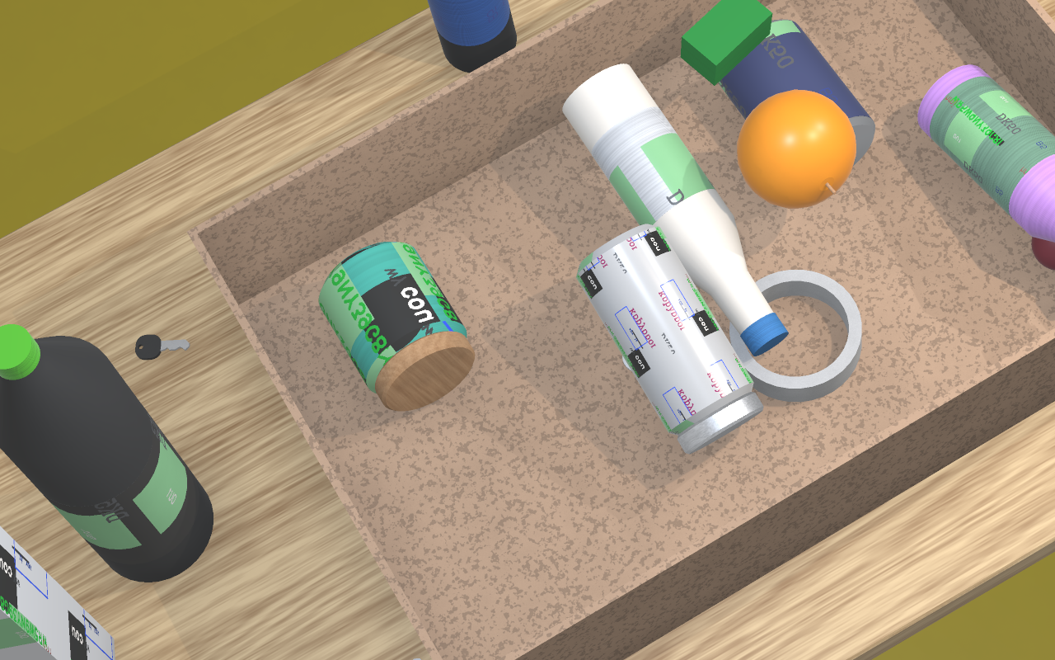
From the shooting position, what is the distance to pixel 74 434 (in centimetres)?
135.4

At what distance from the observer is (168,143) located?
2533mm

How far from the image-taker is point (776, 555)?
1489mm

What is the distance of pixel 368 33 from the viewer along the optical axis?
2.561 m

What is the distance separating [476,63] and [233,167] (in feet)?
0.684

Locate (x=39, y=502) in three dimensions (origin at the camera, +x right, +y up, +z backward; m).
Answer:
(-0.361, -0.128, -1.608)

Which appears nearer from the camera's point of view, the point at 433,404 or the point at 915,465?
the point at 915,465

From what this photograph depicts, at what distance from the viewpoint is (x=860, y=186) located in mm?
1626

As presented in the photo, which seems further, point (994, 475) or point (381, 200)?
point (381, 200)

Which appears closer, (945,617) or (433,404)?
(433,404)

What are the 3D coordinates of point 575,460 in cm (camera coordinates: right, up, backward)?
(3.5, -9.4, -156.2)

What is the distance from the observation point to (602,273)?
150.9 cm

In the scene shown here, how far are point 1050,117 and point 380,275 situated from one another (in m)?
0.511

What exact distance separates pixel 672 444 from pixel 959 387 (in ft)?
0.753

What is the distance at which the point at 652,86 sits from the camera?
1.687 meters

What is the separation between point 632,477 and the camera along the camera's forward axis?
5.087ft

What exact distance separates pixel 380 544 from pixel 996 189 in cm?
50.4
